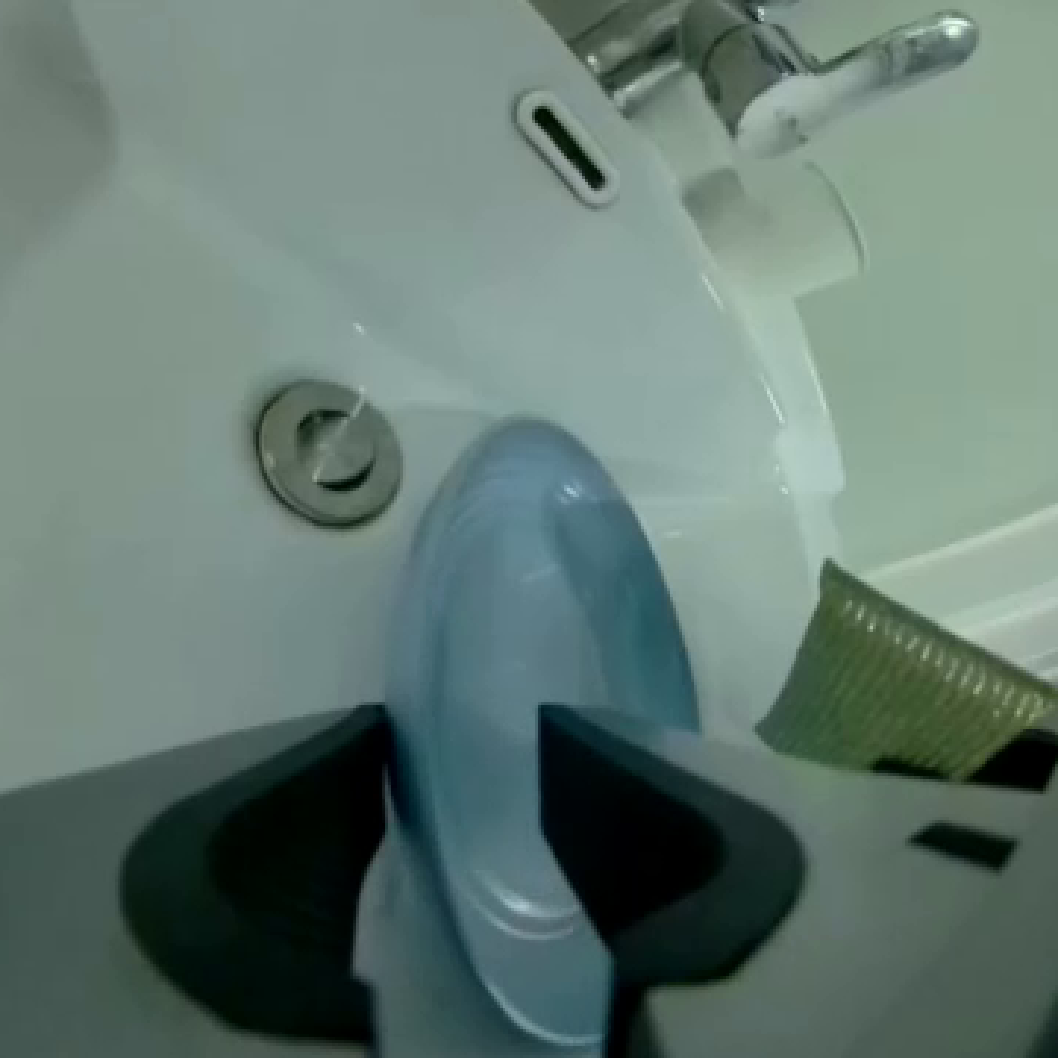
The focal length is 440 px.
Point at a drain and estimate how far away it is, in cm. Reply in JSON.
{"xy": [324, 445], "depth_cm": 17.2}
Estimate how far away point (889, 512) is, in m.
0.708
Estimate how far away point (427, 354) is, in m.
0.207
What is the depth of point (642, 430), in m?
0.258
